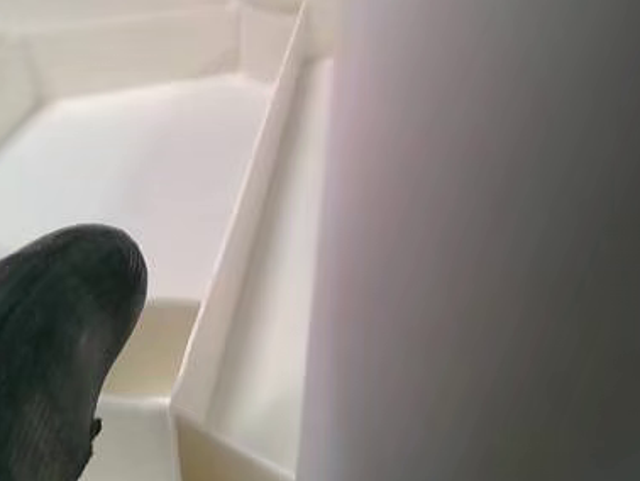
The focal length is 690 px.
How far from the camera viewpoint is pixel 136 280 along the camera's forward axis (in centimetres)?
9.1

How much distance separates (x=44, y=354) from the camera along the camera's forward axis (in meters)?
0.069

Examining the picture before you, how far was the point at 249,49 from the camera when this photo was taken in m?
0.279

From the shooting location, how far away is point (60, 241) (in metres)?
0.082

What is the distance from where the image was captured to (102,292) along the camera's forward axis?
8.2cm
